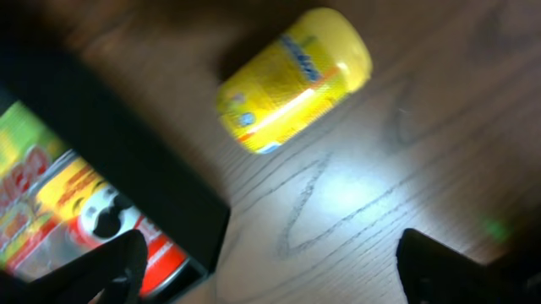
What up/down adjustment of the end effector, in its own frame, centers it on the container at (310, 68) in m? 0.049 meters up
How far does the TCP still need to travel forward to reach the level of the container at (310, 68) in m? 0.089 meters
